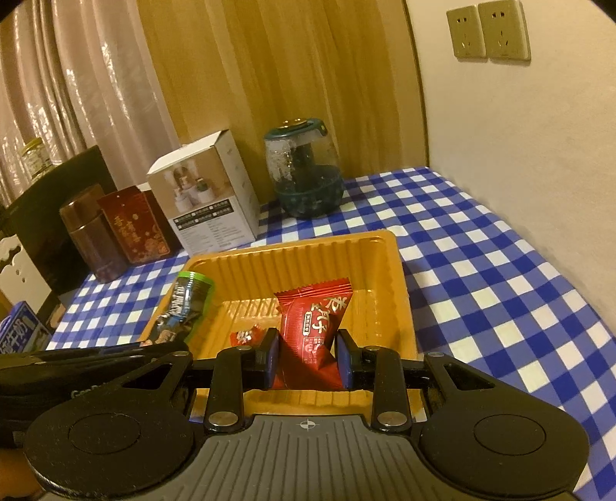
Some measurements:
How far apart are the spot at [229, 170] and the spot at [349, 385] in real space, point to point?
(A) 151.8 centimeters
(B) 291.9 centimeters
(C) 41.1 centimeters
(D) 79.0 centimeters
C
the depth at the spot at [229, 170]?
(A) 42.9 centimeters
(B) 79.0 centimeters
A
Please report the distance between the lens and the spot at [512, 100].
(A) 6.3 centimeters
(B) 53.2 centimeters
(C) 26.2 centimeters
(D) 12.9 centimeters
C
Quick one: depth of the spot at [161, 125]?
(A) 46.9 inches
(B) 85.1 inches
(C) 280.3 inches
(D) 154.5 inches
A
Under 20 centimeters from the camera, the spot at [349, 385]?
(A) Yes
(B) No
A
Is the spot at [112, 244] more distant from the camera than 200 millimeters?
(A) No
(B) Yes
B
